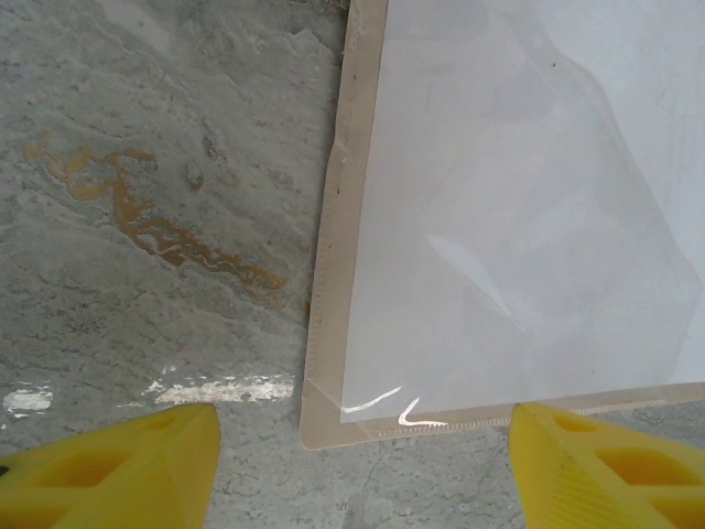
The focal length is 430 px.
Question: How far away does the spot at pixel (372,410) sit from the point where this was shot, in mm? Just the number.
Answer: 150

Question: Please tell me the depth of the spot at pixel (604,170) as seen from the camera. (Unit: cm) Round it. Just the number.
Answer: 17

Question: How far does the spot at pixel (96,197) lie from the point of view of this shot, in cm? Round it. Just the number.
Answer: 11

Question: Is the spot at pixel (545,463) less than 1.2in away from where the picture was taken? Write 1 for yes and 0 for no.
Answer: 0

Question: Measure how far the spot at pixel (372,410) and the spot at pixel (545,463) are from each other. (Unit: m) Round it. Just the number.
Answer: 0.08

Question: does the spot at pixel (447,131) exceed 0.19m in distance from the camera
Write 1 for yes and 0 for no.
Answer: 0

